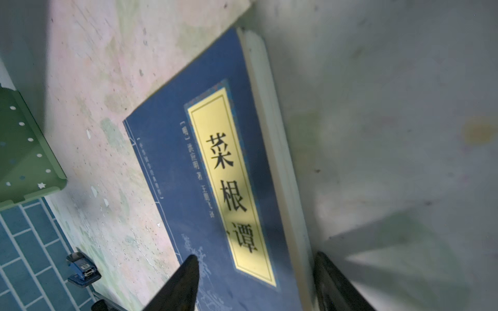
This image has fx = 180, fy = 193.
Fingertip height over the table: 0.020m
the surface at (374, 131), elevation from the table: 0.000m
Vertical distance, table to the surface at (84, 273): 0.022m
